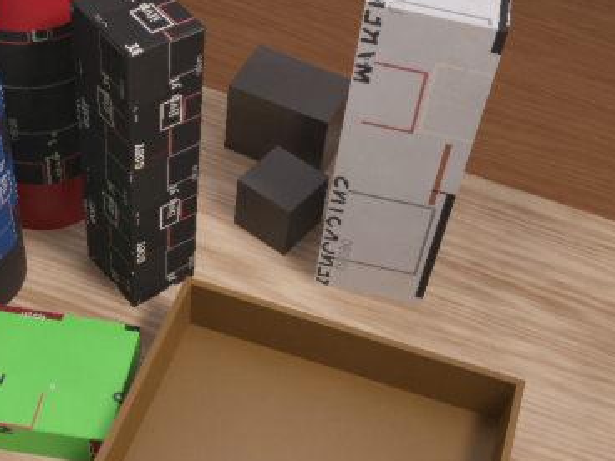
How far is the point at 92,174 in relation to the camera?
0.58m

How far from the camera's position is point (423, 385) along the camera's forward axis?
59.0cm

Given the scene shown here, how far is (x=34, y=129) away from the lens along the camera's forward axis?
0.59 m

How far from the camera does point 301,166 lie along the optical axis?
65.7 centimetres

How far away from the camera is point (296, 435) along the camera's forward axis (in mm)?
573

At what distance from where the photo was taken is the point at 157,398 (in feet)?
1.90

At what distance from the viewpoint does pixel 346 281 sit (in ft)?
2.10

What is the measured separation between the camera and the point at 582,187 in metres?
1.74

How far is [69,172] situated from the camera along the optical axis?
624 millimetres
